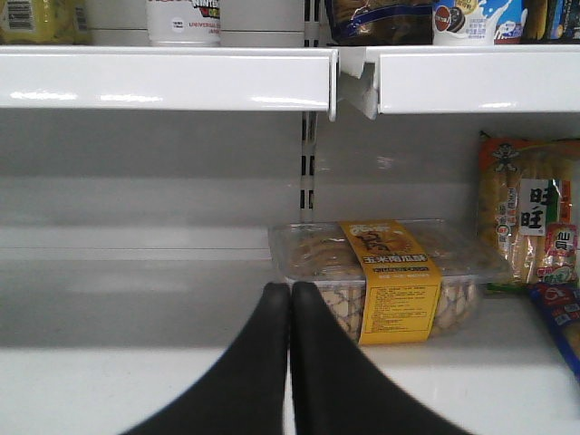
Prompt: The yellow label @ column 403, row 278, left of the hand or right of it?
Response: right

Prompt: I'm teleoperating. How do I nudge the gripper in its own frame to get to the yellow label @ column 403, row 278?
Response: right 11.1 centimetres, down 15.0 centimetres and forward 27.1 centimetres

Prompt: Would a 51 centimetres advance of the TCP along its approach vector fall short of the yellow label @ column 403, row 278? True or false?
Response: false

